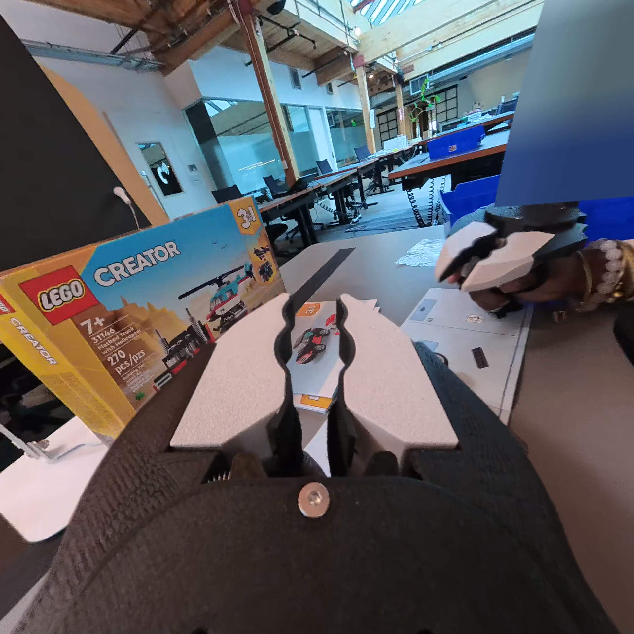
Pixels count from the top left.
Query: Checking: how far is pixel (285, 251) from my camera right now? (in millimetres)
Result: From the viewpoint of this photo, pixel (285, 251) is 3270 millimetres away.
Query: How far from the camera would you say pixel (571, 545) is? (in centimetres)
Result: The distance between the lens and pixel (571, 545) is 13 centimetres.
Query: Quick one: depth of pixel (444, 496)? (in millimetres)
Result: The camera sees pixel (444, 496) at a depth of 50 millimetres.
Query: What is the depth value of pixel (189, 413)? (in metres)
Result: The depth of pixel (189, 413) is 0.07 metres.
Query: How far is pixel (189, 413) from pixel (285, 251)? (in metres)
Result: The real-world distance between pixel (189, 413) and pixel (285, 251) is approximately 3.32 metres.
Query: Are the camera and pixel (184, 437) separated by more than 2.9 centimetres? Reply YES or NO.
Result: YES.
